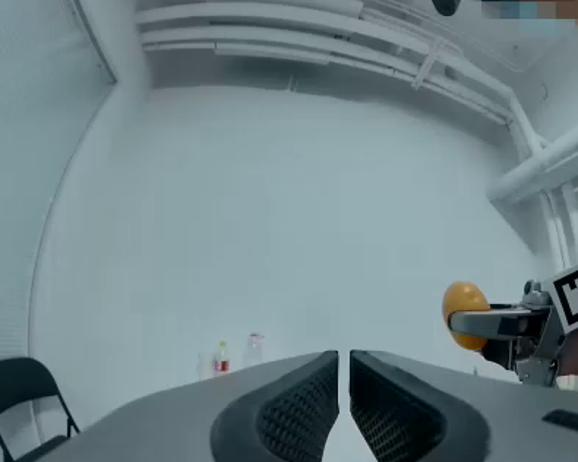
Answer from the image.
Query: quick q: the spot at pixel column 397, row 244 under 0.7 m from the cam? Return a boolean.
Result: false
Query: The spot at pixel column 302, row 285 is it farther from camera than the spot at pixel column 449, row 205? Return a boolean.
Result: false
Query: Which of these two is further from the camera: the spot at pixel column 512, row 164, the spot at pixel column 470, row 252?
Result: spot at pixel column 512, row 164
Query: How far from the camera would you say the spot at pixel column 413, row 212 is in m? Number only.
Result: 1.31
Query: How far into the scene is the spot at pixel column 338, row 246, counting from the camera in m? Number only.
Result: 1.22
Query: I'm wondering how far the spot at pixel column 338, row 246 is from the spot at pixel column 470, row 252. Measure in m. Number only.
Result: 1.00
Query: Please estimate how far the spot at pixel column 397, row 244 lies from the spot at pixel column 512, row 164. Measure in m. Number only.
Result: 1.91
